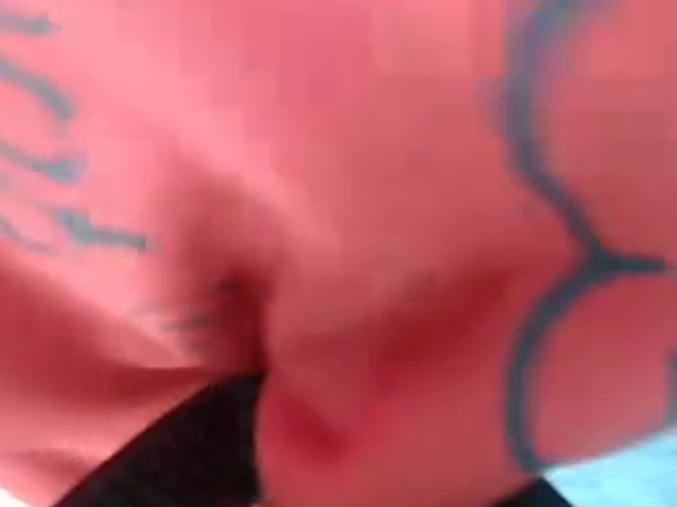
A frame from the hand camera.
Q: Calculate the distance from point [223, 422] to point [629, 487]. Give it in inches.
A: 2.8in
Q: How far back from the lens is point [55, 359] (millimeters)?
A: 129mm
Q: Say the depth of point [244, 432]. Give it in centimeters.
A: 11.5cm
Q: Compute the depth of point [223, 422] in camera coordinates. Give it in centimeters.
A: 11.5cm
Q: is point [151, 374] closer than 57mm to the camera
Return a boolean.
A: False
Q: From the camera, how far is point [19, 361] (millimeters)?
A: 129mm
